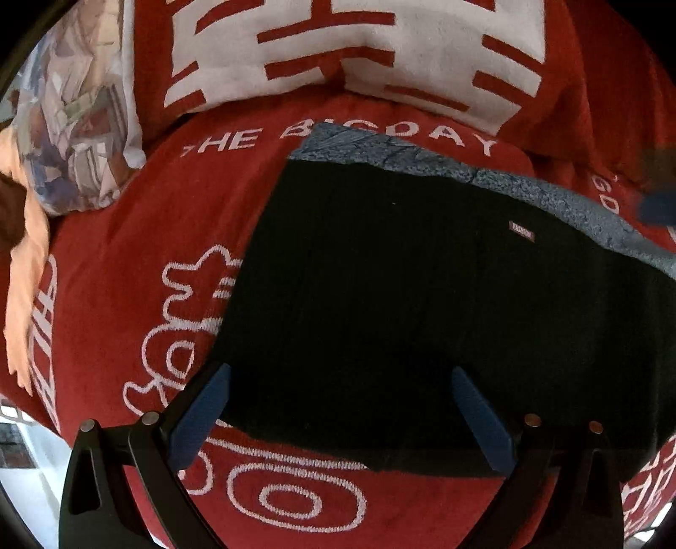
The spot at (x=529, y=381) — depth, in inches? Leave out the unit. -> 4.6
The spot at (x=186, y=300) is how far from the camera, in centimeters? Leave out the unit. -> 14.9
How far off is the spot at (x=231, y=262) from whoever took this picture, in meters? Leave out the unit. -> 0.154
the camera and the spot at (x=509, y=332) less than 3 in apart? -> No
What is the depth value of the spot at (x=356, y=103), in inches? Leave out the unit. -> 8.3
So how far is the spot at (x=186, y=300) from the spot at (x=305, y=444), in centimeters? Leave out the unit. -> 11.5
